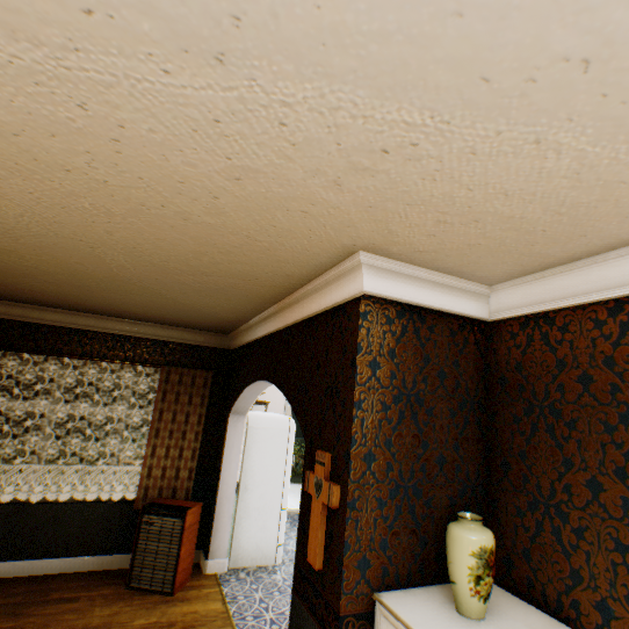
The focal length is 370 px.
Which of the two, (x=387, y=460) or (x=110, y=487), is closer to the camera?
(x=387, y=460)

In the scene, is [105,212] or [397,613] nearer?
[397,613]

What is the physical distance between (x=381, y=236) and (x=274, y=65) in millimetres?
1103

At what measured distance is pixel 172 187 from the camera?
5.56 feet

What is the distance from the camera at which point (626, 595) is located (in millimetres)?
1703

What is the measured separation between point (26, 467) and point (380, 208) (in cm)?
1469

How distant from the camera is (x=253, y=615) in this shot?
4.17m

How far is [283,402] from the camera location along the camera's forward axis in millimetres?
8242

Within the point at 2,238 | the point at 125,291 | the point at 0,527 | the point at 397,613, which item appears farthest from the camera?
the point at 0,527

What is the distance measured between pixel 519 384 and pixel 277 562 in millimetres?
4797

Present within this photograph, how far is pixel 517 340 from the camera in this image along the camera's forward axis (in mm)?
2433

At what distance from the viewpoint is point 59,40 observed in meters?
1.00

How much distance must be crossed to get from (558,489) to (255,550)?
183 inches

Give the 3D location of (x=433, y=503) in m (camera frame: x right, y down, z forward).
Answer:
(0.73, 1.15, 2.29)

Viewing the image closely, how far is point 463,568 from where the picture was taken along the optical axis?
186 centimetres

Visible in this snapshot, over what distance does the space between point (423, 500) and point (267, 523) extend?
4007 mm

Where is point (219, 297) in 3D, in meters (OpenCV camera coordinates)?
(-0.92, -0.17, 3.63)

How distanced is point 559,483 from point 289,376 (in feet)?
6.72

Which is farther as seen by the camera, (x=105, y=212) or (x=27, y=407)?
(x=27, y=407)

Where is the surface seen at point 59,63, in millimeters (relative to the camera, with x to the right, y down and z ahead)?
(-740, -733, 1076)

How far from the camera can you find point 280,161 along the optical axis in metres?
1.42

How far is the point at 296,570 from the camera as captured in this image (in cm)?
251

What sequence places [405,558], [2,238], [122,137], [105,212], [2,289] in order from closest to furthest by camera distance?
[122,137], [105,212], [405,558], [2,238], [2,289]
